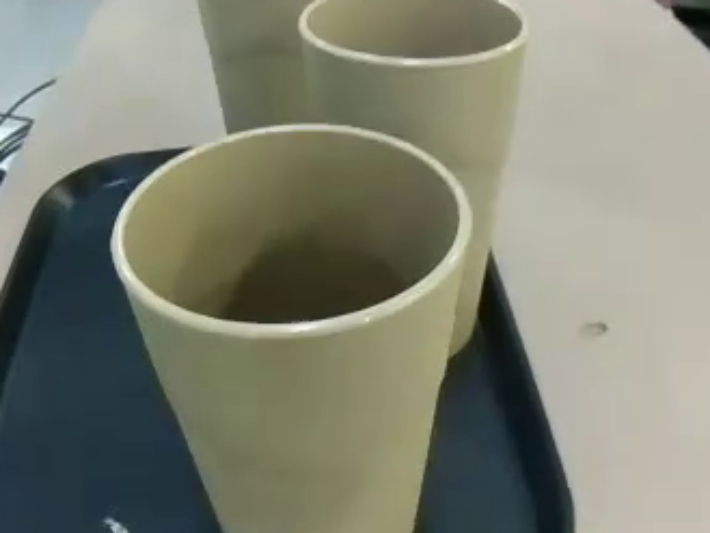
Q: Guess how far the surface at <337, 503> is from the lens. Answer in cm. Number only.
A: 20.2
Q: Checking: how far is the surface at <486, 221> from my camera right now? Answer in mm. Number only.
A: 321
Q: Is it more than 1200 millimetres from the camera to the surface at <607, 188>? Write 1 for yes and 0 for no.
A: 0
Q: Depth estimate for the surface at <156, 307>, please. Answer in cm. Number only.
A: 16.1
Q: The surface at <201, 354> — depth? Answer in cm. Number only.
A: 16.2
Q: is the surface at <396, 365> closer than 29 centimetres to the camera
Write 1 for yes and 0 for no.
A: 1
